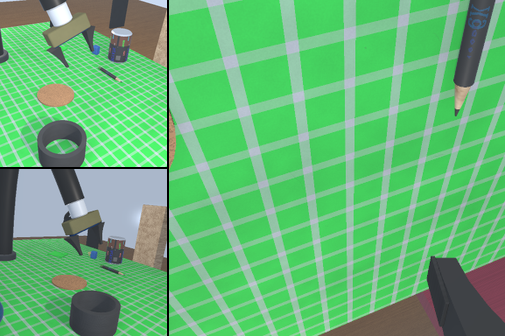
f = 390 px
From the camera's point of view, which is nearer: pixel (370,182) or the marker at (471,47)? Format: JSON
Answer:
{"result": "marker at (471,47)"}
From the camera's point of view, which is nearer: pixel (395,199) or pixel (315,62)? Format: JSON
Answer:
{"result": "pixel (315,62)"}
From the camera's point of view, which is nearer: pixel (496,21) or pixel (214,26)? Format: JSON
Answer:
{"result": "pixel (214,26)"}
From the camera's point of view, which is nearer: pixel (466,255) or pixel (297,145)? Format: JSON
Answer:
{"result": "pixel (297,145)"}
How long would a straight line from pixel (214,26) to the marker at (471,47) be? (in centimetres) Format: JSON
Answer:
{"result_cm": 12.5}
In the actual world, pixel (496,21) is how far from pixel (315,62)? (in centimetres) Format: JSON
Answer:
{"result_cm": 10.1}
